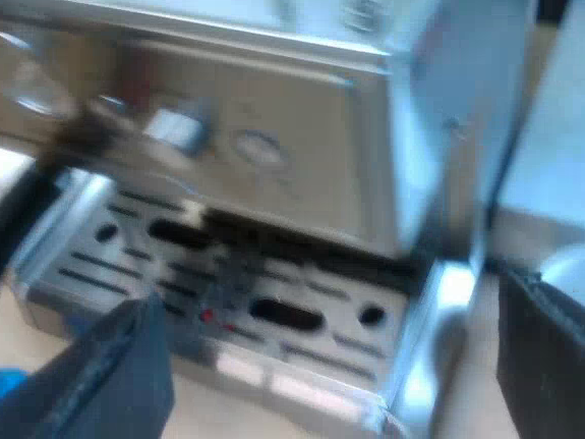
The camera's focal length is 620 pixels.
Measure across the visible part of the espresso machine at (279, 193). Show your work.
True size ≈ 28.6 cm
Opposite edges: (18, 193), (494, 193)
Apparent size = 494 - 18 = 476 px
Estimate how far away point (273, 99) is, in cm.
19.3
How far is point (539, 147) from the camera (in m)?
0.454
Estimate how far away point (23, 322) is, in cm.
51.3
